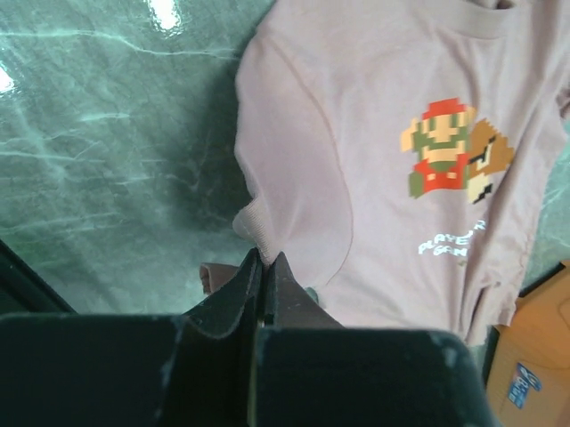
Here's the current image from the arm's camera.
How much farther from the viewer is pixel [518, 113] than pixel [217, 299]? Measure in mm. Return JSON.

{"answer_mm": 288}

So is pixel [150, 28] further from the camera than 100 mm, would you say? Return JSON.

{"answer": true}

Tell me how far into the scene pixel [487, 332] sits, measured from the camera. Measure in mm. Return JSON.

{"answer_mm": 648}

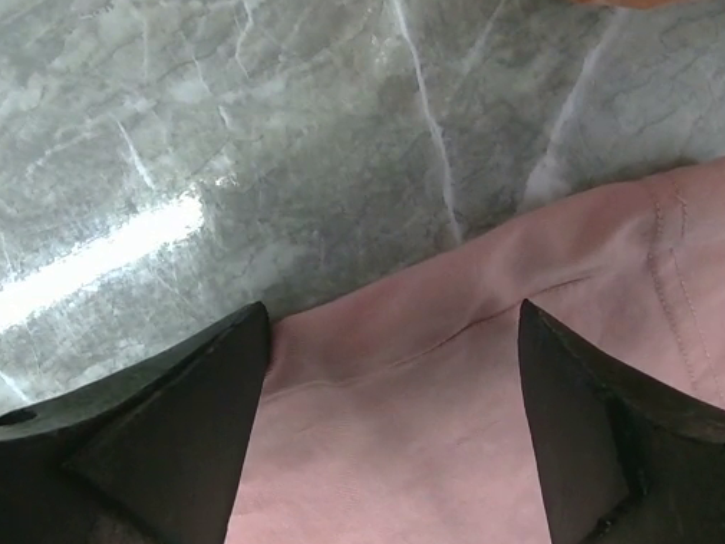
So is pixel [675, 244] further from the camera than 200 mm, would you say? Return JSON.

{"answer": false}

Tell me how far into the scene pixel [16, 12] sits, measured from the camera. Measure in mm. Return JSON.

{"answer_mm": 137}

